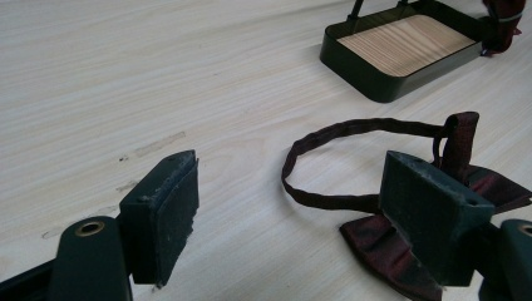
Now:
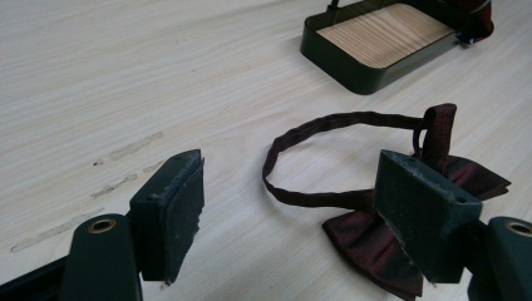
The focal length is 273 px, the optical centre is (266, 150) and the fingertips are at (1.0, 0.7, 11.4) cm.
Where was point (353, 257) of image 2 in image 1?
[370, 261]
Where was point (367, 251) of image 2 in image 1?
[384, 255]
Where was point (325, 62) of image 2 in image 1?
[345, 70]
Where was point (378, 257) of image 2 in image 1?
[396, 262]
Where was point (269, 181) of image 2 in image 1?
[288, 182]
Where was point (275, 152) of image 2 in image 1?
[294, 155]
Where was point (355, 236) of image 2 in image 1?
[373, 240]
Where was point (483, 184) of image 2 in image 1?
[505, 195]
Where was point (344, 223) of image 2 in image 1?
[361, 227]
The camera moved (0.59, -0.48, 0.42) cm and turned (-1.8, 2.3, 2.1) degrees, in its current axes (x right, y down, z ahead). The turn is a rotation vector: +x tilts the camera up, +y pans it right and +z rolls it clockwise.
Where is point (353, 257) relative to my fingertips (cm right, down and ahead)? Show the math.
Match in image 1: (370, 261)
Lens distortion: small
Without the rotation = (370, 261) rotated by (1.8, -2.3, -2.1) degrees = (360, 246)
Shift in y = 246 - 257 = -11 px
Pixels from centre = 246 - 150 = 96 px
Depth = (focal length × move down - pixels from centre × move ahead) / shift = (273 × (-0.48) - 96 × 0.42) / (-11) = (-131.04 - 40.32) / (-11) = -171.36 / (-11) = 15.6 cm
Right of the camera = (x - centre x) × depth / focal length = (353 - 266) × 15.6 / 273 = 5.0 cm
Down from the camera = (y - centre y) × depth / focal length = (257 - 150) × 15.6 / 273 = 6.1 cm
Offset = (right, down, depth) - fingertips = (5.0, 6.1, 15.6) - (1.0, 0.7, 11.4) = (4.0, 5.4, 4.2) cm
Between the fingers? no
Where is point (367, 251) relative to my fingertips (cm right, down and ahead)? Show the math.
Match in image 1: (384, 255)
Lens distortion: small
Without the rotation = (384, 255) rotated by (1.8, -2.3, -2.1) degrees = (373, 240)
Shift in y = 240 - 251 = -11 px
Pixels from centre = 240 - 150 = 90 px
Depth = (focal length × move down - pixels from centre × move ahead) / shift = (273 × (-0.48) - 90 × 0.42) / (-11) = (-131.04 - 37.8) / (-11) = -168.84 / (-11) = 15.3 cm
Right of the camera = (x - centre x) × depth / focal length = (367 - 266) × 15.3 / 273 = 5.7 cm
Down from the camera = (y - centre y) × depth / focal length = (251 - 150) × 15.3 / 273 = 5.7 cm
Offset = (right, down, depth) - fingertips = (5.7, 5.7, 15.3) - (1.0, 0.7, 11.4) = (4.7, 5.0, 3.9) cm
Between the fingers? no
